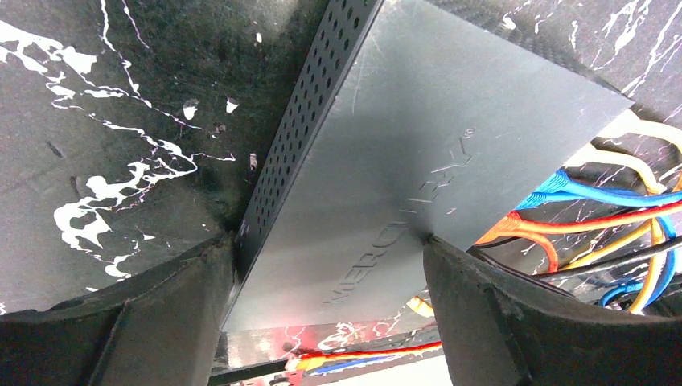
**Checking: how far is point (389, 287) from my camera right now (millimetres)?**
171 millimetres

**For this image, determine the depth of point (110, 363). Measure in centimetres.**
6.5 centimetres

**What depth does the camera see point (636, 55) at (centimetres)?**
13.1 centimetres

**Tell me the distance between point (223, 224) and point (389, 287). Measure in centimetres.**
8.5 centimetres

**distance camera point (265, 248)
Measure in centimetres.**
12.4 centimetres

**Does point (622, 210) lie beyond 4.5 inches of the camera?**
yes

